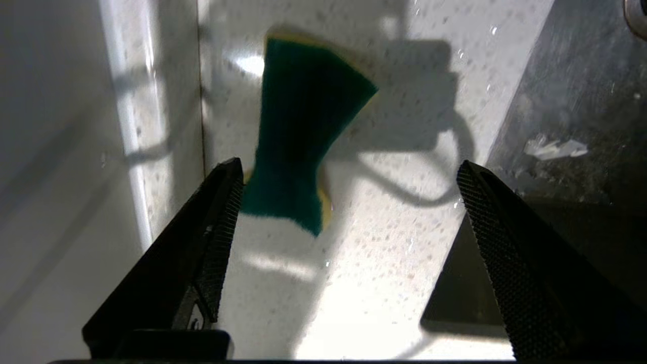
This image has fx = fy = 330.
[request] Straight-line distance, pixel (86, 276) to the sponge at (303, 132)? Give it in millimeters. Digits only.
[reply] 118
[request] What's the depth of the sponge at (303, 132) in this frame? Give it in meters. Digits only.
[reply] 0.170
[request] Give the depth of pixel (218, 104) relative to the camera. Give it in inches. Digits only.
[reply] 7.2
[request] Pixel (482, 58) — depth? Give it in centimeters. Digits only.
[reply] 16.9
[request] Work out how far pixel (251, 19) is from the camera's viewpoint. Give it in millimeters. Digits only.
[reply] 165
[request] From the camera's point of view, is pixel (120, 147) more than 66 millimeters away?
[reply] Yes
